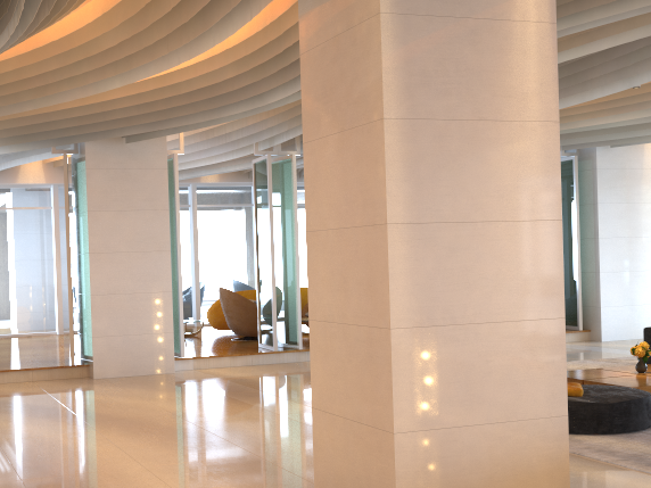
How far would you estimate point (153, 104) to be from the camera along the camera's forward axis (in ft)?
42.9

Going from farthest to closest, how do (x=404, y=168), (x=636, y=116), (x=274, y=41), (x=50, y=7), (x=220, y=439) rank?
1. (x=636, y=116)
2. (x=274, y=41)
3. (x=220, y=439)
4. (x=50, y=7)
5. (x=404, y=168)

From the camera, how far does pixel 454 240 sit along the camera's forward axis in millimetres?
6209

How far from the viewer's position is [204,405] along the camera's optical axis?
11.7m

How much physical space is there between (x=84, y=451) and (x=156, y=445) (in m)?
0.66

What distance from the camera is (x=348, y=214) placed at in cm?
651

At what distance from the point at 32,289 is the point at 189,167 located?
204 inches

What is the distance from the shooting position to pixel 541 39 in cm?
650

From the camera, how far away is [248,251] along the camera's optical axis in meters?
23.9

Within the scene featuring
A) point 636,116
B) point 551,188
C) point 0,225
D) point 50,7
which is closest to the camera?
point 551,188

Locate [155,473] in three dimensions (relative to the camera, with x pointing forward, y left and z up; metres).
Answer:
(7.98, 1.36, -1.84)

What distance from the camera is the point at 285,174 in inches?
660

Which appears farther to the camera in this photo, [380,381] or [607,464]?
[607,464]

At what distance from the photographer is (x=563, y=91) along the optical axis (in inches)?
507

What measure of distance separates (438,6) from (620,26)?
11.6 ft

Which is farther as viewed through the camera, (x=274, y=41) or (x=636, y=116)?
(x=636, y=116)

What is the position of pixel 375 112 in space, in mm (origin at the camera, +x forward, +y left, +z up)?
(6133, -295, 793)

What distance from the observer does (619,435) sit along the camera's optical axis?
9120mm

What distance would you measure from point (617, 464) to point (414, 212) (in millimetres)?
3150

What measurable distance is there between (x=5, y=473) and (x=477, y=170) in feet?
15.2

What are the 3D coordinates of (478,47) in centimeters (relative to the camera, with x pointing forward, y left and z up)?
(631, -94, 121)

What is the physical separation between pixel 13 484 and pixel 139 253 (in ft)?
24.9

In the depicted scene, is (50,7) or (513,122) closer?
(513,122)
